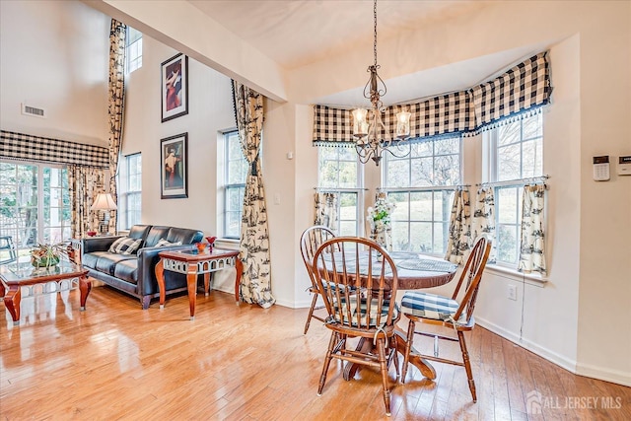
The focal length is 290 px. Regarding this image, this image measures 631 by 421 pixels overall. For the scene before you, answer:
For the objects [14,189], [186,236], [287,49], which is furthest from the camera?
[14,189]

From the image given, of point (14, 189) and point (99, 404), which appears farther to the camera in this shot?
point (14, 189)

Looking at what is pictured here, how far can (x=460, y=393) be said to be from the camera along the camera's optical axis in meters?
1.74

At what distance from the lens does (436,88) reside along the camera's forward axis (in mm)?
2859

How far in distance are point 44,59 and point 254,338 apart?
231 inches

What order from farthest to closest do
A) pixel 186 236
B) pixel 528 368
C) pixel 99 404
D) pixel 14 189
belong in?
pixel 14 189 → pixel 186 236 → pixel 528 368 → pixel 99 404

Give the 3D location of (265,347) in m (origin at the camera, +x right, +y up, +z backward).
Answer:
(-0.40, -1.11, -2.33)

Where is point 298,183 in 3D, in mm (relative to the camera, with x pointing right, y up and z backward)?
(-196, 302, -3266)

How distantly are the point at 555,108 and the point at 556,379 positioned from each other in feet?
6.24

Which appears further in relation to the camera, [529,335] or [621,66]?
[529,335]

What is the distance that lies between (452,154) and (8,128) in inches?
253

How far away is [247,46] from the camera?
2779 millimetres

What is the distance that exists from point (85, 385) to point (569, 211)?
3.44m

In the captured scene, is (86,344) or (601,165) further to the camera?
(86,344)

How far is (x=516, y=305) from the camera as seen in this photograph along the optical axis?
2.42m

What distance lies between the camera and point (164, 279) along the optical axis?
3.25m

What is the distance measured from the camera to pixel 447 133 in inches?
117

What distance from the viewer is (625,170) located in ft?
5.97

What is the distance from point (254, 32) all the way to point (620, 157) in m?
2.91

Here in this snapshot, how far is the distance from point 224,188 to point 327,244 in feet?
9.29

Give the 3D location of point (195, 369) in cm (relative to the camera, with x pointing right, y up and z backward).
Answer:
(-84, -111, -201)

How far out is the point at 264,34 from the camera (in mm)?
2637

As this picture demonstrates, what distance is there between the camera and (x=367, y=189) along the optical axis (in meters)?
3.48
